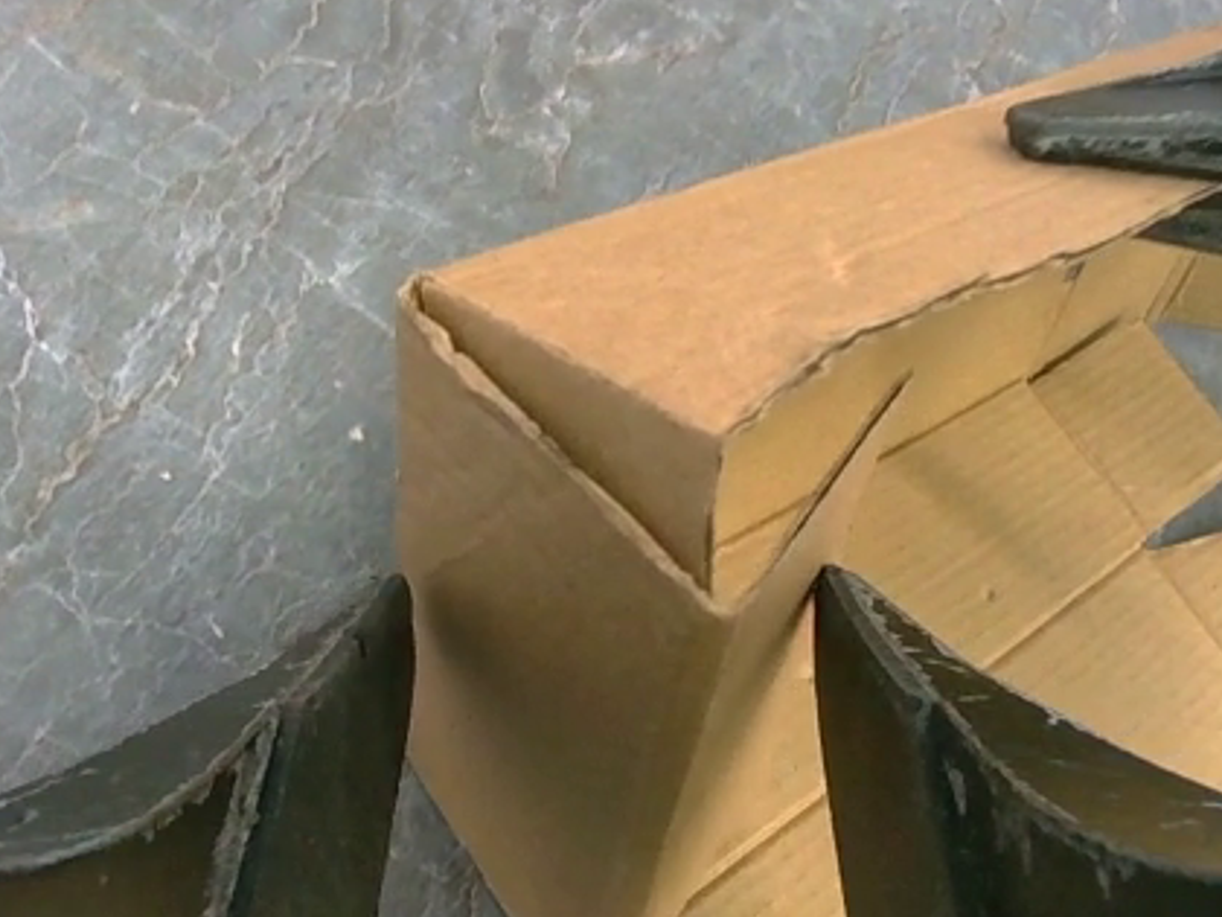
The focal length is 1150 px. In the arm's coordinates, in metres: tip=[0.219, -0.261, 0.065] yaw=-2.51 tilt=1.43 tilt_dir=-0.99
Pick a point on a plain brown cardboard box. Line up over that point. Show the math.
Plain brown cardboard box: pixel (807, 298)
Where the gripper would land: (611, 609)
Offset right in the picture ≈ 0.004 m
Offset up in the picture ≈ 0.013 m
Picture right, in the arm's axes = (cos(yaw), sin(yaw)) = (cos(-2.51), sin(-2.51)) = (-0.807, -0.590)
Picture up, in the arm's axes = (-sin(yaw), cos(yaw)) = (0.590, -0.807)
Move = offset right × picture right + offset up × picture up = 0.004 × (-0.807, -0.590) + 0.013 × (0.590, -0.807) = (0.004, -0.013) m
Target = tip + move = (0.219, -0.261) + (0.004, -0.013) = (0.223, -0.274) m
Distance to move = √(0.004² + (-0.013)²) = 0.014 m
Lined up to begin with (within 0.02 m)? 0.014 < 0.02, so yes
